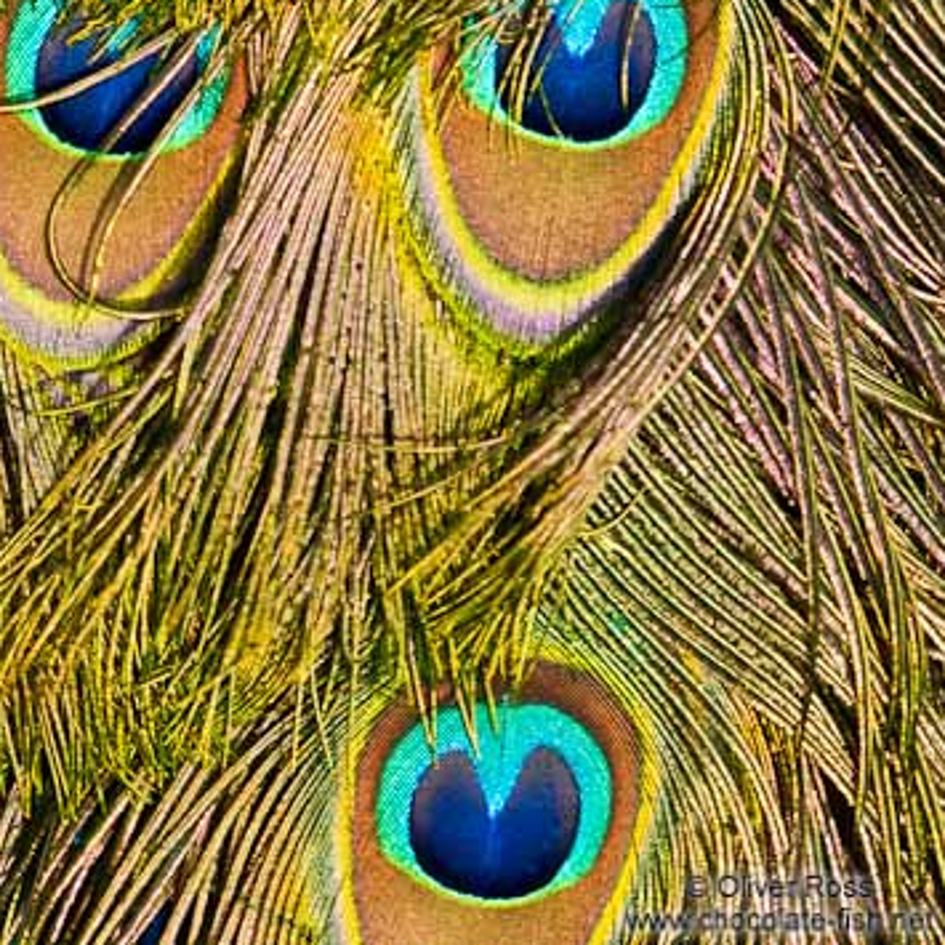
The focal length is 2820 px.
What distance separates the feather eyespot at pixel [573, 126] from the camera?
roughly 262 mm
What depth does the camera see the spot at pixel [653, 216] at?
roughly 261 mm
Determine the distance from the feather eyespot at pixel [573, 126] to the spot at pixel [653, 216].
roughly 11 mm
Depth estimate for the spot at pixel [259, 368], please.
roughly 255 mm
